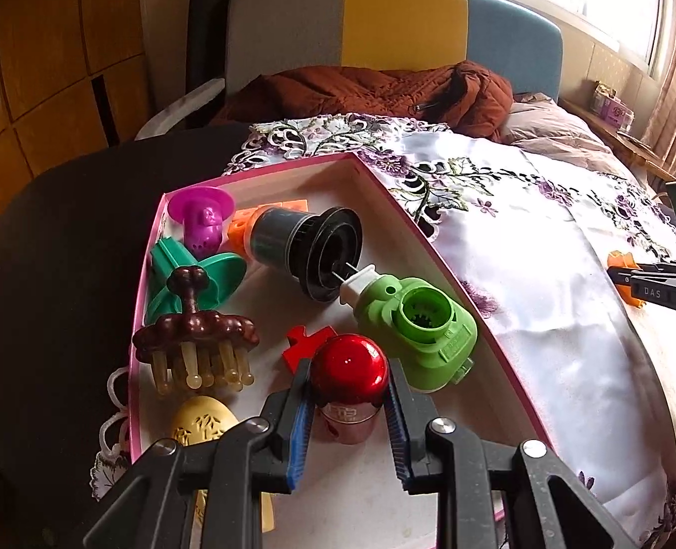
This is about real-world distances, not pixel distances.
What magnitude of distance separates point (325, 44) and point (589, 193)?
796 millimetres

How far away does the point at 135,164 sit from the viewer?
36.7cm

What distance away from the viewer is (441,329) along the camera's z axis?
0.438 ft

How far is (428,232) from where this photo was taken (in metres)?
0.26

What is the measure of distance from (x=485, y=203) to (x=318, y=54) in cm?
77.3

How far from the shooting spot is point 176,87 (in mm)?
1033

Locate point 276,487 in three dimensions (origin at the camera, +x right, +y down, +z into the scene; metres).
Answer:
(-0.016, 0.052, 0.061)

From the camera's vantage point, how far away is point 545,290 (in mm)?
208

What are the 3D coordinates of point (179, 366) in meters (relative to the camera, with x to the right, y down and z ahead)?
(-0.071, 0.040, 0.120)

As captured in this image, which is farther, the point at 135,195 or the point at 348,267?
the point at 135,195

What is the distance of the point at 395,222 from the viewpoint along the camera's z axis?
8.87 inches

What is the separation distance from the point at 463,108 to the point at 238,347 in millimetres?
671

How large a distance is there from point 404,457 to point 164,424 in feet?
0.45

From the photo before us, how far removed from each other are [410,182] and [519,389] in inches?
9.46

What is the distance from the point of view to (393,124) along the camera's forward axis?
0.40 m

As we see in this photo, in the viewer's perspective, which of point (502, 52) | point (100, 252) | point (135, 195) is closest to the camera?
point (100, 252)

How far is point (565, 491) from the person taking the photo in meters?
0.04

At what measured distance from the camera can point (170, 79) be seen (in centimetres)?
100.4

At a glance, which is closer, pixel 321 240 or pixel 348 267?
pixel 321 240

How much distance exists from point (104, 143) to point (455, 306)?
1252mm

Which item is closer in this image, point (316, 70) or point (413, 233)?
point (413, 233)

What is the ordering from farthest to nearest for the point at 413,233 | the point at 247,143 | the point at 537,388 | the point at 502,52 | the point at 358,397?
the point at 502,52 > the point at 247,143 > the point at 413,233 > the point at 537,388 > the point at 358,397

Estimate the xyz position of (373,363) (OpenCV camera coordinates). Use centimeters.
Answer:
(1.2, 3.0, 10.0)
